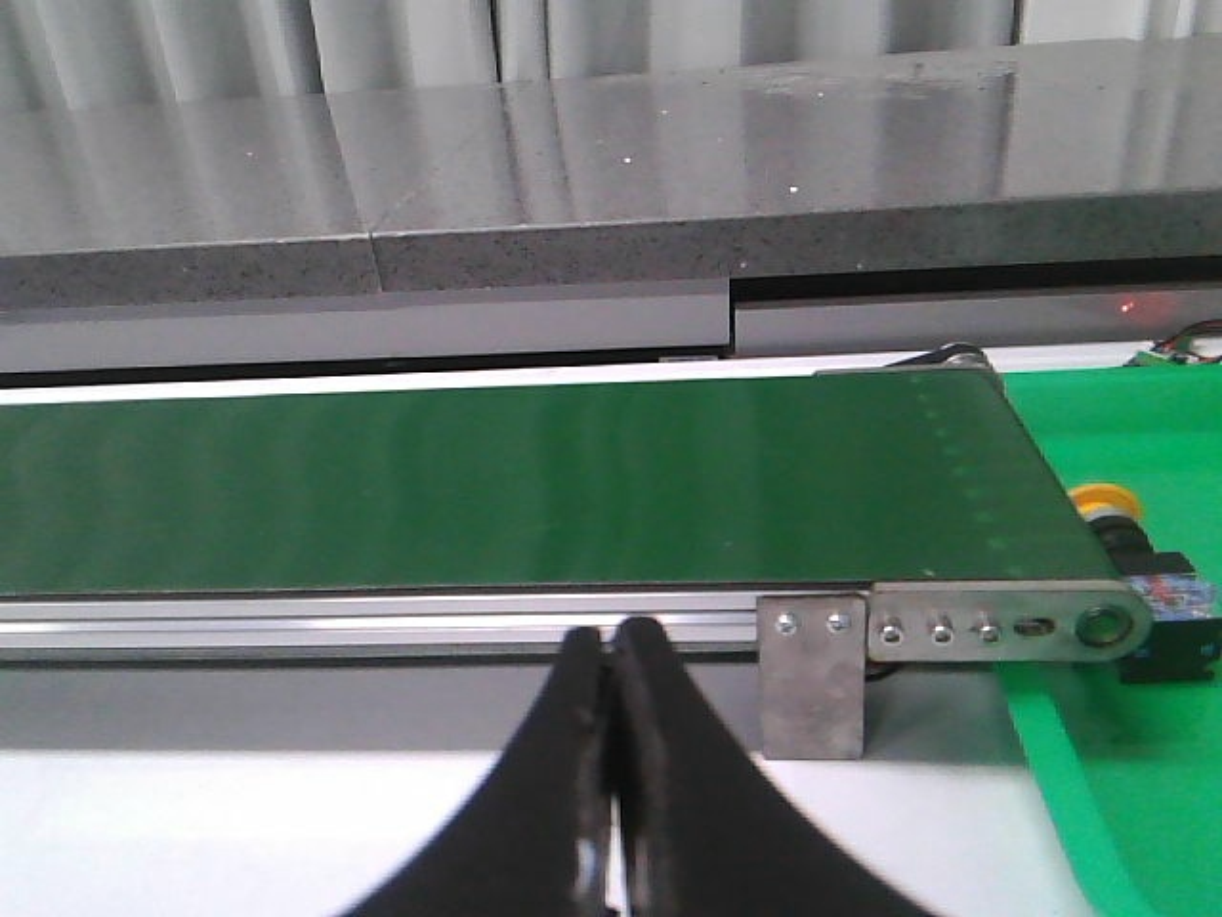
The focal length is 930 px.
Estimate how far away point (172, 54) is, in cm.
97.9
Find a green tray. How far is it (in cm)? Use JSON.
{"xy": [1127, 801], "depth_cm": 26.8}
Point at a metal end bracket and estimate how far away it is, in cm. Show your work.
Pixel: (821, 671)
Edge pixels: (760, 676), (863, 676)
Size in the image = 863 − 760 = 103 px
Actual size ≈ 3.1 cm
Depth = focal length × actual size / size in the image = 930 × 3.1 / 103 = 28.0 cm
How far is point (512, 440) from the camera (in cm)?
37.2
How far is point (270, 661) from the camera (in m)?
0.36
